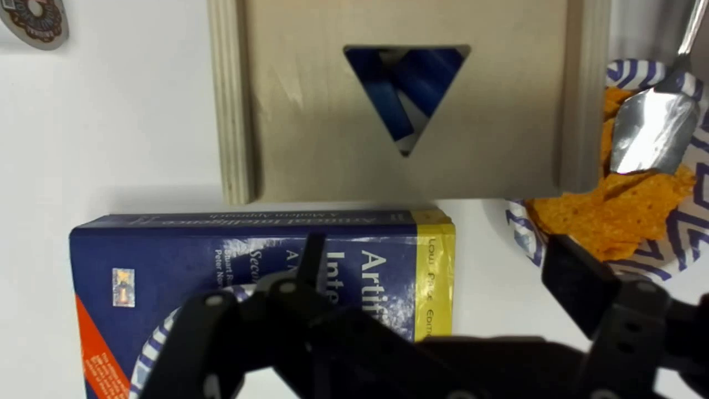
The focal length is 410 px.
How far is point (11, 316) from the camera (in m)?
0.302
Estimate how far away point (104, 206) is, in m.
0.292
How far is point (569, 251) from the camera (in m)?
0.141
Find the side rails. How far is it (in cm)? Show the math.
Position in the image: (233, 99)
Endpoints: (214, 103), (251, 100)
Span in the image = sqrt((251 - 214)^2 + (103 - 100)^2) = 37 px
Physical span: about 1.3 cm
Distance = focal length * physical span / span in the image = 410 * 1.3 / 37 = 14.4 cm
